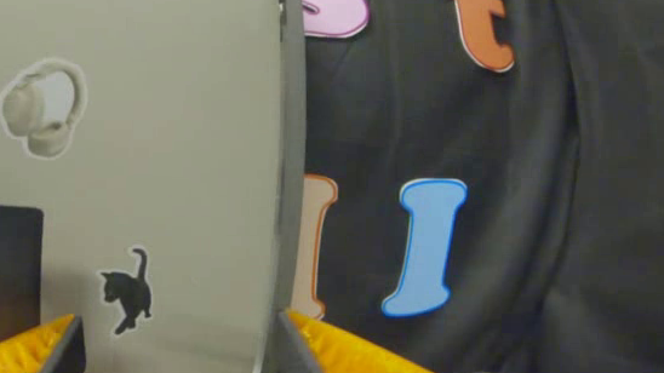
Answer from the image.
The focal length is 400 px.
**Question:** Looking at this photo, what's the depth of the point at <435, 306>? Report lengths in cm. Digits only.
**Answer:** 80.6

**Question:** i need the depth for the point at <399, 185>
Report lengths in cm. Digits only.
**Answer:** 76.1

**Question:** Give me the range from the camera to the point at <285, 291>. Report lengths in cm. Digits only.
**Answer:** 32.7

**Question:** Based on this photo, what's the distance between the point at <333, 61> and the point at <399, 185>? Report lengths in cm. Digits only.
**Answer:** 29.7

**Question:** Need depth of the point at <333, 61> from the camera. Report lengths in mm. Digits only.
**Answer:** 721

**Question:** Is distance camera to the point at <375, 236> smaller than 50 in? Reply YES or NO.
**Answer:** YES

